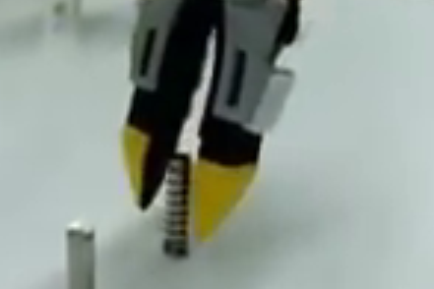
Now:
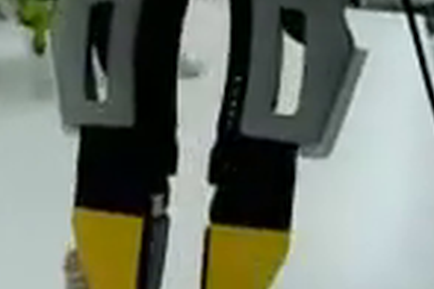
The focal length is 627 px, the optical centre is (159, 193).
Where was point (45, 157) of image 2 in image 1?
hidden
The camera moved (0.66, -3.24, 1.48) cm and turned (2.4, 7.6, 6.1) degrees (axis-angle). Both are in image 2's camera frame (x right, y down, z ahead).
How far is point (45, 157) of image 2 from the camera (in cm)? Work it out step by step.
Match in image 1: hidden, so can't triangulate
Estimated depth ≈ 62.7 cm
